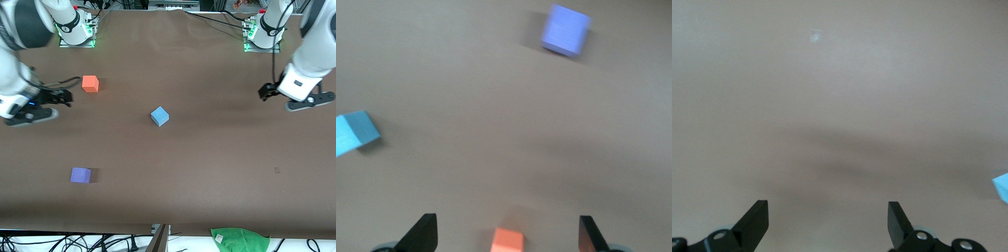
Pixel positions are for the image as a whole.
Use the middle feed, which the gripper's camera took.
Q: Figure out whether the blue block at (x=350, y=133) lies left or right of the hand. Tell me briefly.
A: The blue block at (x=350, y=133)? left.
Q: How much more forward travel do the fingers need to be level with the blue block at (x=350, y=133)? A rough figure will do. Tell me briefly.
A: Approx. 27 centimetres.
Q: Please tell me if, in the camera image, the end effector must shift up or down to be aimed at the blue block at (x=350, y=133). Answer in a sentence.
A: Go up to aim at the blue block at (x=350, y=133).
